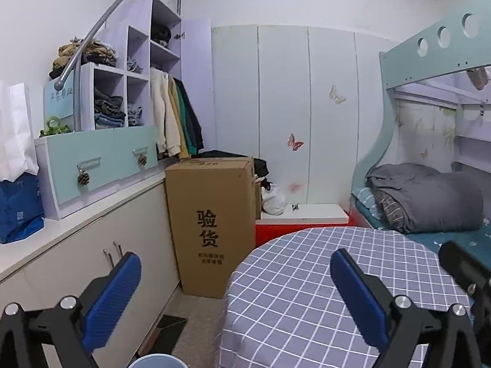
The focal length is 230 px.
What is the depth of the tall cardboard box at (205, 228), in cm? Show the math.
True size: about 46.6 cm
Endpoints: (171, 231), (254, 225)
Size in pixels = sqrt((254 - 171)^2 + (231 - 225)^2) = 83 px
Depth = focal length * true size / size in pixels = 230 * 46.6 / 83 = 129.1 cm
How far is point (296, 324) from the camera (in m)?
0.338
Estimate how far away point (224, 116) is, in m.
1.762
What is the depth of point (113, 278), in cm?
8.4
